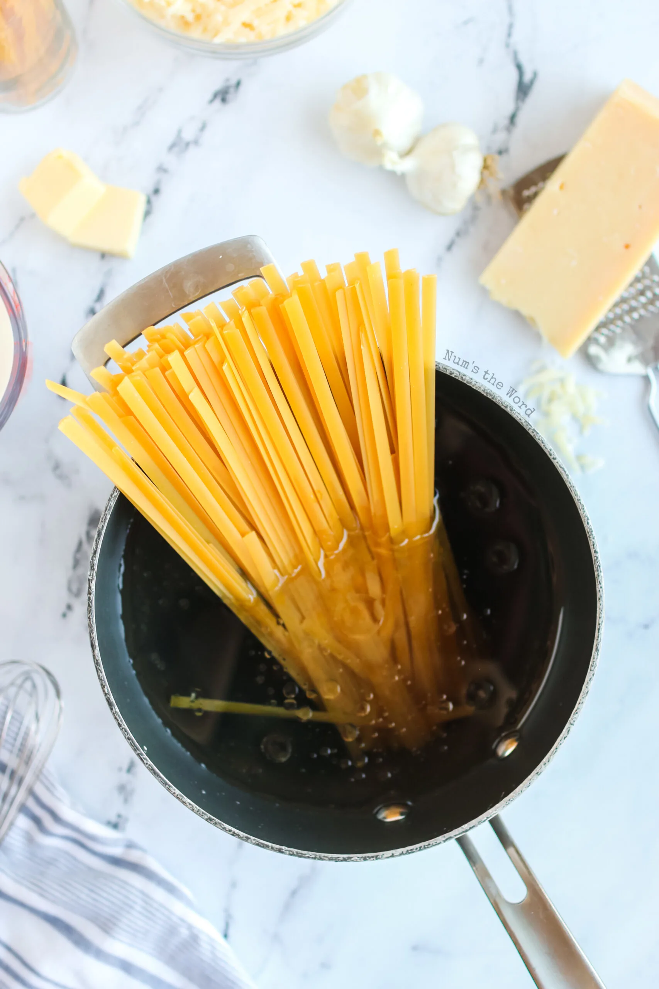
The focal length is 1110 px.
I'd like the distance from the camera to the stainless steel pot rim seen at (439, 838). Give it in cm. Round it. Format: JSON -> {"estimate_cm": 44}
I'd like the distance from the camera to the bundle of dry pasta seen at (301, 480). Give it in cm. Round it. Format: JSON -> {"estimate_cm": 43}
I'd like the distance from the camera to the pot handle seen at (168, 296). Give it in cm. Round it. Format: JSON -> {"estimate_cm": 46}
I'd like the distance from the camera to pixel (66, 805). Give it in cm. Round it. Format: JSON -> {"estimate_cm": 53}
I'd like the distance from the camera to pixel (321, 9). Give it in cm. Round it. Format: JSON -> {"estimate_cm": 51}
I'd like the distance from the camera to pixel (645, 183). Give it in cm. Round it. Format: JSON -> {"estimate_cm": 51}
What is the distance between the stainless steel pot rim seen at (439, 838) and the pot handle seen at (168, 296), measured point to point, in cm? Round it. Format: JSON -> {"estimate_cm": 24}
